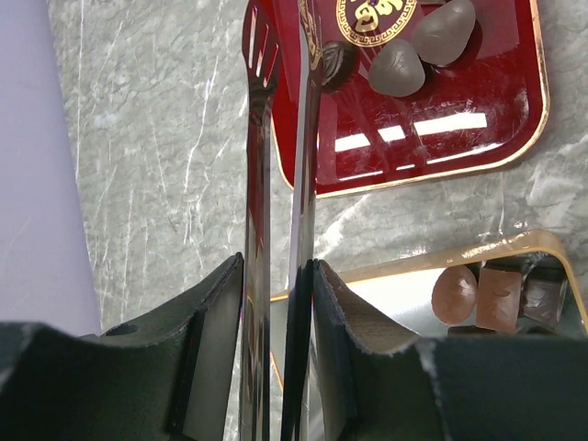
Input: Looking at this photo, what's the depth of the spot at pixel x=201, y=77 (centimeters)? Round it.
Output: 33 centimeters
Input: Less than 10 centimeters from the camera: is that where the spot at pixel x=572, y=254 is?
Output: no
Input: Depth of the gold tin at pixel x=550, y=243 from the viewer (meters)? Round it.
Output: 0.17 meters
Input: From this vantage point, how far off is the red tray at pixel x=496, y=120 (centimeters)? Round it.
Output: 20 centimeters
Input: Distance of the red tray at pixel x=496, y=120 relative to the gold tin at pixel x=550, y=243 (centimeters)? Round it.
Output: 7 centimeters
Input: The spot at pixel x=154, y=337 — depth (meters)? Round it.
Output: 0.07 meters
